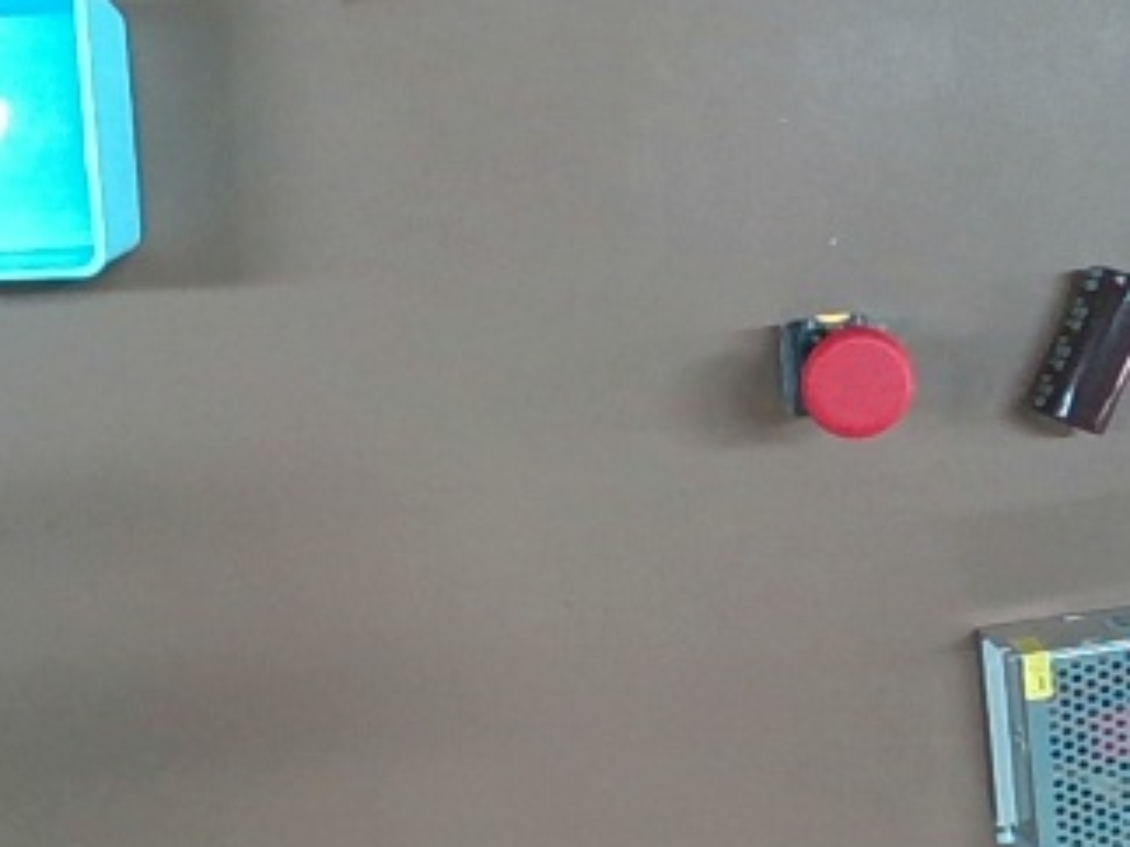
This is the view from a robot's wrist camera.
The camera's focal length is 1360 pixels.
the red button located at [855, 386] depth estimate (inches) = 18.5
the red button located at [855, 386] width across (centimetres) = 3.9
